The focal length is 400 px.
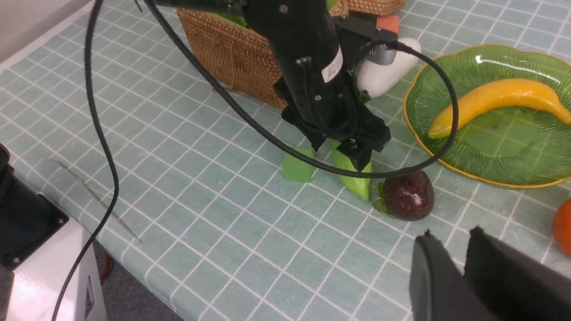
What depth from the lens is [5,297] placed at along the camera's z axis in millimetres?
543

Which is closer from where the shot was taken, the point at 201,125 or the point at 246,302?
the point at 246,302

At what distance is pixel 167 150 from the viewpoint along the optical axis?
630mm

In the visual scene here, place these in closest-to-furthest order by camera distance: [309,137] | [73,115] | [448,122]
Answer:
[309,137]
[448,122]
[73,115]

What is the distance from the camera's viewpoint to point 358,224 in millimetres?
513

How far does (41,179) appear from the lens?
24.66 inches

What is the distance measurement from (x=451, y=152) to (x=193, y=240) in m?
0.365

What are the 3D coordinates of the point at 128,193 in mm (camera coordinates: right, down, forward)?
(-241, 37, 591)

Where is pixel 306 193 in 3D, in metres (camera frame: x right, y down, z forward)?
(0.016, 0.035, 0.550)

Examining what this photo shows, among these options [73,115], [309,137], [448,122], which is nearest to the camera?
[309,137]

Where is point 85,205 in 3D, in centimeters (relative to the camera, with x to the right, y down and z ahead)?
(-30.0, 5.4, 58.6)

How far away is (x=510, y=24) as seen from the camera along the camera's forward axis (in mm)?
684

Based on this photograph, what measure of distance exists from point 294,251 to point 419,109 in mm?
271

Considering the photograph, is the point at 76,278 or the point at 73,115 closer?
the point at 76,278

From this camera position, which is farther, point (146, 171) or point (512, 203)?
point (146, 171)

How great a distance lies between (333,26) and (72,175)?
0.490m

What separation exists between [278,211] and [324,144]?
12.7 centimetres

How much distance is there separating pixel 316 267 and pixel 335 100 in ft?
0.709

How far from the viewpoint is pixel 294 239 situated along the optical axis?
513mm

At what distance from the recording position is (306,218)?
52.8 cm

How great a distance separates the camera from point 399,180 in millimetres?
472

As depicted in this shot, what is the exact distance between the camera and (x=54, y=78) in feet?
2.554

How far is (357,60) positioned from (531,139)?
0.314m
